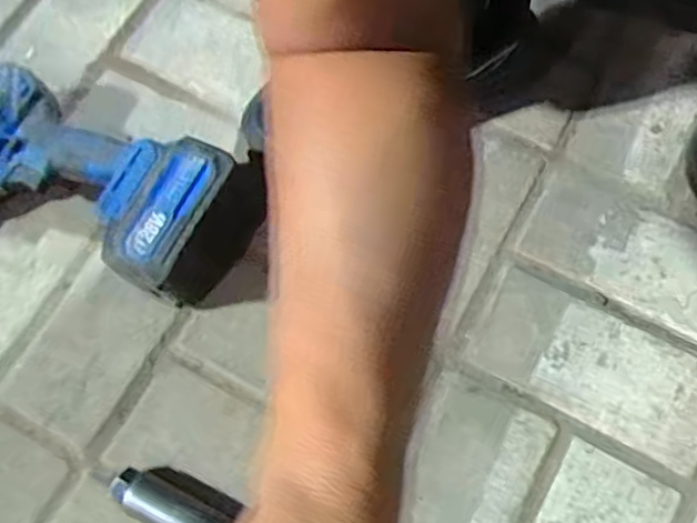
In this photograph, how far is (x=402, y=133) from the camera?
0.282 meters

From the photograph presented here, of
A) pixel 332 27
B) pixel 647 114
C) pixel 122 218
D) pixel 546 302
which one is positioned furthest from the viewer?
pixel 647 114

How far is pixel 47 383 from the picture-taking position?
1.776ft

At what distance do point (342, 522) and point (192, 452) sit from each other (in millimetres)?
358

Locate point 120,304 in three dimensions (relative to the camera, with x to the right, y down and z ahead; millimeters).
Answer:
(-186, 35, 575)

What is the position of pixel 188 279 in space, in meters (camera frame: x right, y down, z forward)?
(-0.117, 0.013, 0.516)

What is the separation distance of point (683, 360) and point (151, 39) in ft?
1.674

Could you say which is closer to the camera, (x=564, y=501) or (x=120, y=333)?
(x=564, y=501)

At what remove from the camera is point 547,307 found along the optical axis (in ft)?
1.820

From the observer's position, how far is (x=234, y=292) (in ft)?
1.918

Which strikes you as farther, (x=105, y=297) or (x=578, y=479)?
(x=105, y=297)

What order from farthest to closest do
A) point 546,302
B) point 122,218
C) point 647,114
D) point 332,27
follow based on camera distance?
point 647,114 → point 546,302 → point 122,218 → point 332,27

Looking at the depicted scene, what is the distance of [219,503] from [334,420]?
330 mm

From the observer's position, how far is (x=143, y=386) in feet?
1.766

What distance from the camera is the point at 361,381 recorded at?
0.220 meters

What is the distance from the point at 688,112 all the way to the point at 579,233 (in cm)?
15.5

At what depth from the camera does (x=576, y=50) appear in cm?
65.3

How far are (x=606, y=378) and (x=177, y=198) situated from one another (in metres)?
0.346

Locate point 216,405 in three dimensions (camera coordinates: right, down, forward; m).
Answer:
(-0.099, 0.109, 0.532)

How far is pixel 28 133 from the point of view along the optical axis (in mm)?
548

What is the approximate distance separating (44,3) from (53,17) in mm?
12

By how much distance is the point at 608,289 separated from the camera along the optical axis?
0.560 m
